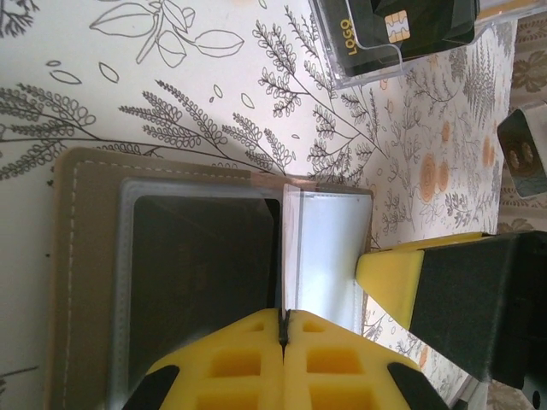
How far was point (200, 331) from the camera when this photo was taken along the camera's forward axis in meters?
0.105

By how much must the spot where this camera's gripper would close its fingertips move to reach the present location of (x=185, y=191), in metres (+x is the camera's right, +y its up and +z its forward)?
(-0.029, 0.038, 0.005)

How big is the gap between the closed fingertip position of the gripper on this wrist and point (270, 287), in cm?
3.5

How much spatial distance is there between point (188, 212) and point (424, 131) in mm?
216

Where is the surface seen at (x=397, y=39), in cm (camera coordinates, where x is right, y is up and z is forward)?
(5.2, 7.1, 14.1)

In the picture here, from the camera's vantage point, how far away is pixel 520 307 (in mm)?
129

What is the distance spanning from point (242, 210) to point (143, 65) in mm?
53

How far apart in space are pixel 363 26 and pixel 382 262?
0.346 ft

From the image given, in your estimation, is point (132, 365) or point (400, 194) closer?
point (132, 365)

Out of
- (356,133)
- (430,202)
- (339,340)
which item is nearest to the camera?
(339,340)

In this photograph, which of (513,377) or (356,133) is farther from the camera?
(356,133)

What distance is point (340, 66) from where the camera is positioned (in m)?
0.160

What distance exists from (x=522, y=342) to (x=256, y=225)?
0.371ft

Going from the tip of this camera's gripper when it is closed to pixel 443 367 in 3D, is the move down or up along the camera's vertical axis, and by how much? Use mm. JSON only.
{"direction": "down", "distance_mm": 140}

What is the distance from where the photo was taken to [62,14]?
0.248 ft

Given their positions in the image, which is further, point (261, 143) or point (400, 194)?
point (400, 194)

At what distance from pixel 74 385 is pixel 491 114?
510 millimetres

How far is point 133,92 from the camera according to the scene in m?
0.089

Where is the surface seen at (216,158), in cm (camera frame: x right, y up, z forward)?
(-2.0, 1.6, 11.1)

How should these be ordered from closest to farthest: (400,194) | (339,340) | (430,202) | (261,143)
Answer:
(339,340)
(261,143)
(400,194)
(430,202)

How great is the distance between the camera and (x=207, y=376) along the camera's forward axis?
0.206 feet

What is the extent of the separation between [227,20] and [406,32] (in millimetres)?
77

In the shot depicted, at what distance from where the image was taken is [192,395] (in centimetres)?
5.6

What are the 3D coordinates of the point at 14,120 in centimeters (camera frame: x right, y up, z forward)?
(-5.6, 1.8, 7.1)

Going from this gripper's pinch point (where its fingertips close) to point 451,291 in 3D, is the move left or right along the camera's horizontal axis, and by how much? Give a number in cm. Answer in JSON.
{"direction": "right", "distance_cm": 7.0}

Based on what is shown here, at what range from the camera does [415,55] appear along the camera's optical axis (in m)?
0.143

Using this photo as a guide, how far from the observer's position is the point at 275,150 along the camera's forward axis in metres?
0.132
